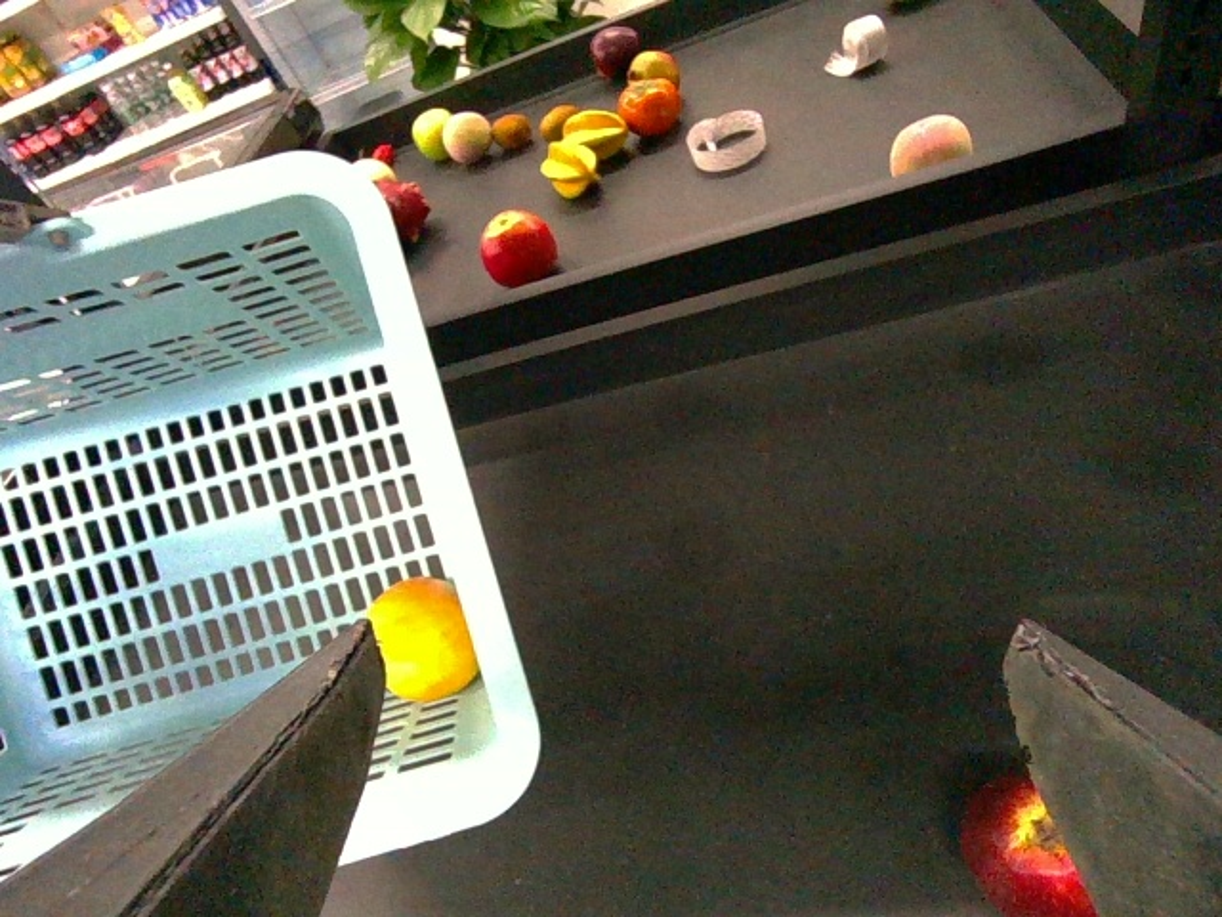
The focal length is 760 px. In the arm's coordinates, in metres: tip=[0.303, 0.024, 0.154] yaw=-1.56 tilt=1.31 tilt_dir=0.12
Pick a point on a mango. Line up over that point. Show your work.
Mango: at (422, 637)
Going straight down, the gripper lands: below the image
Gap right in the image ≈ -0.196 m
Gap up in the image ≈ 0.161 m
Image right, in the arm's axes = (cos(yaw), sin(yaw)) = (cos(-1.56), sin(-1.56)) = (0.011, -1.000)
Image up, in the arm's axes = (-sin(yaw), cos(yaw)) = (1.000, 0.011)
Move = gap right * image right + gap up * image up = -0.196 * (0.011, -1.000) + 0.161 * (1.000, 0.011) = (0.159, 0.198) m
Target = tip + move = (0.303, 0.024) + (0.159, 0.198) = (0.462, 0.222) m
Length of the move = sqrt(0.159^2 + 0.198^2) = 0.254 m
Lined up before moving (within 0.02 m)? 0.254 >= 0.02, so no
